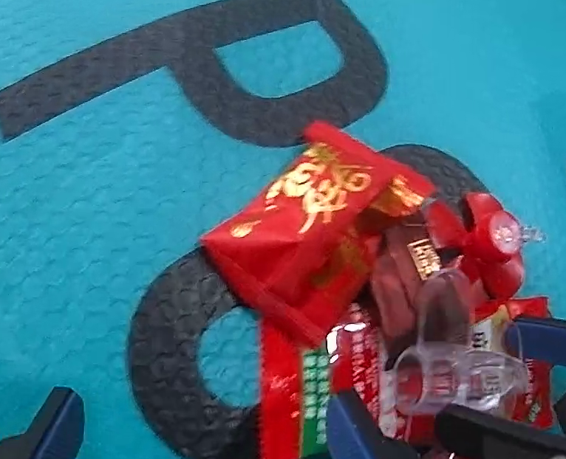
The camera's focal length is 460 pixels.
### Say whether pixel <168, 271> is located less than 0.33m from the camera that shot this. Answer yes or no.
yes

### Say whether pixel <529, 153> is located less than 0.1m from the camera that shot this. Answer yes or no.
no

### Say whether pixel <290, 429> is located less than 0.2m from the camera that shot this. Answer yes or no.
yes

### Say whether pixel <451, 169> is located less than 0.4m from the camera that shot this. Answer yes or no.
yes

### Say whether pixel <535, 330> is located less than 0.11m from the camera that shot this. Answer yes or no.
no

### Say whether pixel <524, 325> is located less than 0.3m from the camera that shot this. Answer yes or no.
yes

